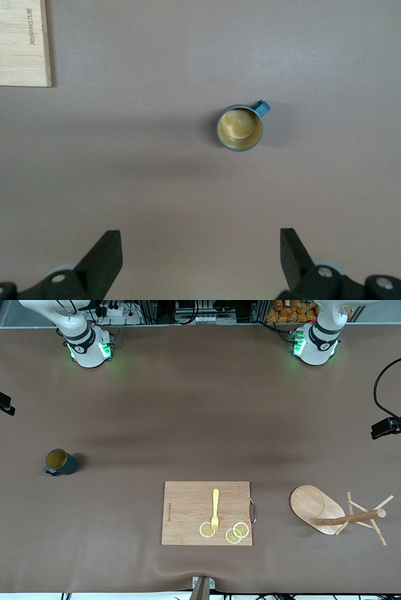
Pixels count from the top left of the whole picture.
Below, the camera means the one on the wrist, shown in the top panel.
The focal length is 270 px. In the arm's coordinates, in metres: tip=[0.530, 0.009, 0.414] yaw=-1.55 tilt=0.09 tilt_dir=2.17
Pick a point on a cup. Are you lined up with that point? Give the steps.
Cup: pixel (240, 127)
Where the gripper would land: (228, 129)
Error right in the picture ≈ 0.025 m
Error up in the picture ≈ 0.004 m
Picture right, in the arm's axes = (cos(yaw), sin(yaw)) = (cos(-1.55), sin(-1.55)) = (0.021, -1.000)
Picture up, in the arm's axes = (-sin(yaw), cos(yaw)) = (1.000, 0.021)
Move = error right × picture right + error up × picture up = 0.025 × (0.021, -1.000) + 0.004 × (1.000, 0.021) = (0.005, -0.025) m
Goal = tip + move = (0.530, 0.009) + (0.005, -0.025) = (0.535, -0.016) m
Length of the move = √(0.005² + (-0.025)²) = 0.025 m
Lined up (within 0.02 m)? 0.025 ≥ 0.02, so no
